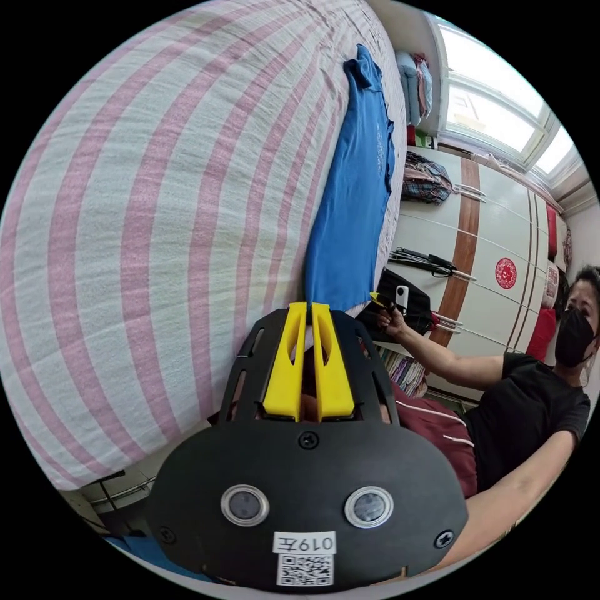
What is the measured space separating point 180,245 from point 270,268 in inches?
3.17

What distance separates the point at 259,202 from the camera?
0.12 m

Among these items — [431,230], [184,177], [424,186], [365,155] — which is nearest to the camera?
[184,177]

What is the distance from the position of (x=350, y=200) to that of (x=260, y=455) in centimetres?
31.5

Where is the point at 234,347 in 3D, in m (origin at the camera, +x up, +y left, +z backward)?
(-0.035, 0.054, -0.130)

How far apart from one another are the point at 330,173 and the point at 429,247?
73.40 inches

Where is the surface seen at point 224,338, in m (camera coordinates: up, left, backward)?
(-0.025, 0.056, -0.119)

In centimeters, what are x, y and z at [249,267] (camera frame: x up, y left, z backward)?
(2.7, 3.9, -12.6)

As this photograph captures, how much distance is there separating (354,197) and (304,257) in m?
0.17

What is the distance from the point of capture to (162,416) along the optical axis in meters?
0.08

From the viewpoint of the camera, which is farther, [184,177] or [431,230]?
[431,230]

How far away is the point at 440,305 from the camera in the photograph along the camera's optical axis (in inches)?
59.72

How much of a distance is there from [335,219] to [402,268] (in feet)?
5.84

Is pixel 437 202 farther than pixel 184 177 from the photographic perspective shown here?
Yes

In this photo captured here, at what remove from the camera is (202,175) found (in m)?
0.07

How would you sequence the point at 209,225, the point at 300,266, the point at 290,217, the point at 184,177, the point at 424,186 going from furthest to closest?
the point at 424,186 → the point at 300,266 → the point at 290,217 → the point at 209,225 → the point at 184,177

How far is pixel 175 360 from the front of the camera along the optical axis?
0.09 meters

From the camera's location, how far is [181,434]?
0.10 m

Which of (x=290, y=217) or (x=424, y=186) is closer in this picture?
(x=290, y=217)

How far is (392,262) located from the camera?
169.6 cm

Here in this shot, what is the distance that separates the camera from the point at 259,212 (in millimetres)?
117

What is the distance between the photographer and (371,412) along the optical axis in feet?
0.19

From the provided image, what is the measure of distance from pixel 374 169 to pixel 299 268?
33.4 centimetres
